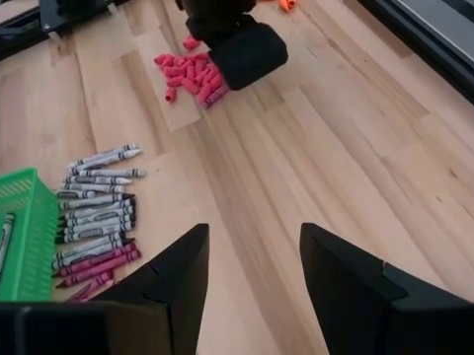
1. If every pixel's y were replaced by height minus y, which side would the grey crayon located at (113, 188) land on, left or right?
left
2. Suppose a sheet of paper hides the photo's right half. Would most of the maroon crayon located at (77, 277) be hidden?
no
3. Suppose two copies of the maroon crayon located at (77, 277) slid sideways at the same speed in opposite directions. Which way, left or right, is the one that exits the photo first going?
left
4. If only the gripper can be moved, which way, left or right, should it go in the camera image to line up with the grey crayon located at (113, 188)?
left
